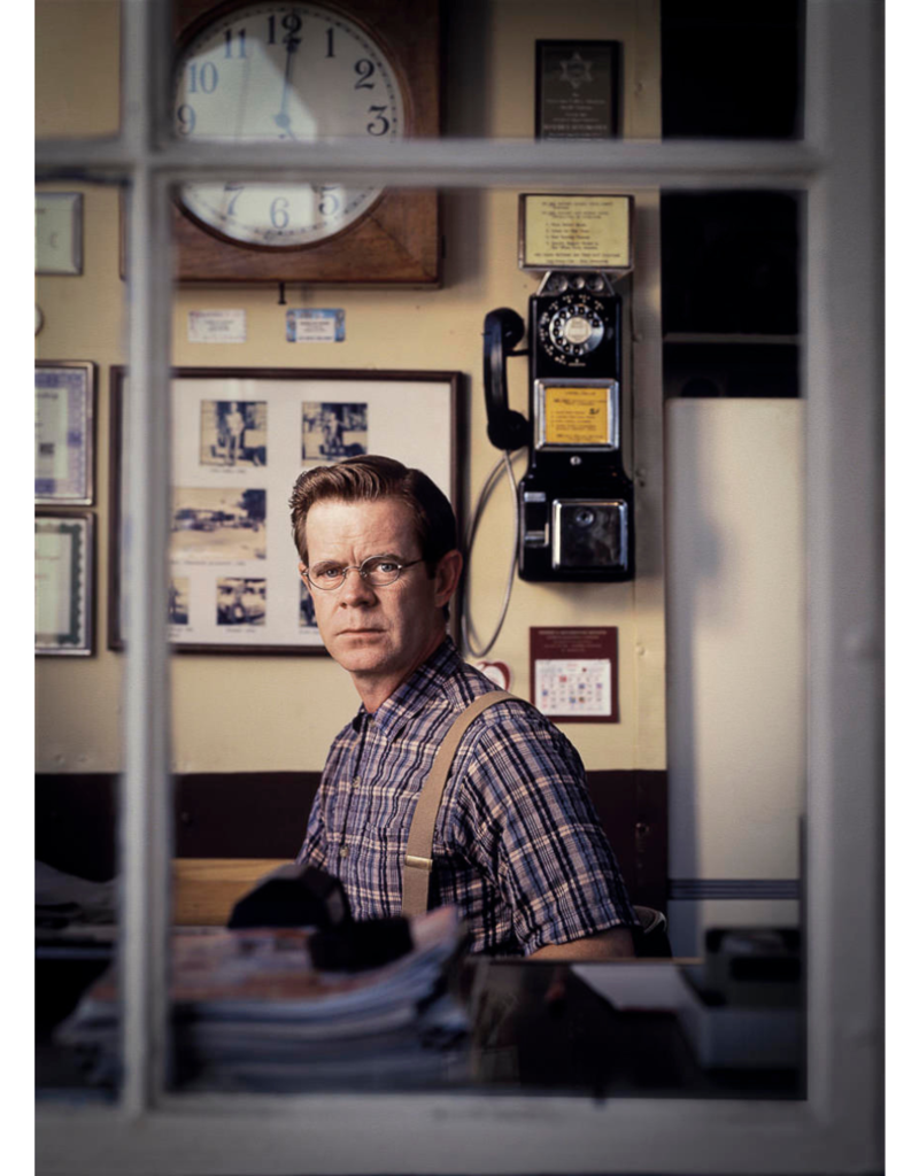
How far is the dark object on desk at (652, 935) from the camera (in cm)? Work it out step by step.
Opposite edges: (647, 906), (654, 958)
True span ~ 8.3 cm
Apparent span = sqrt((654 - 647)**2 + (958 - 906)**2) = 52 px
Focal length ~ 970 px
Depth = focal length * true span / apparent span = 970 * 8.3 / 52 = 154.8 cm
